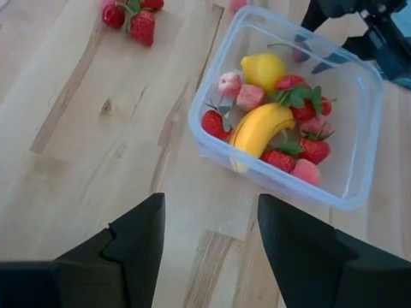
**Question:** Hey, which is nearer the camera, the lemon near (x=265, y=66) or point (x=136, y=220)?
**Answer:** point (x=136, y=220)

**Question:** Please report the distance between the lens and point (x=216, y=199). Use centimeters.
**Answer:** around 27.7 centimeters

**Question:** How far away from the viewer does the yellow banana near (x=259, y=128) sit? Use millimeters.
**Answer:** around 278 millimeters

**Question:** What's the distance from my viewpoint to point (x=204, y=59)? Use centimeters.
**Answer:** around 33.3 centimeters

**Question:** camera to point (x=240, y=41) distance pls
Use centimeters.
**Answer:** around 35.8 centimeters

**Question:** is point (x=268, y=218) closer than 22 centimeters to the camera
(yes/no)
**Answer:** yes

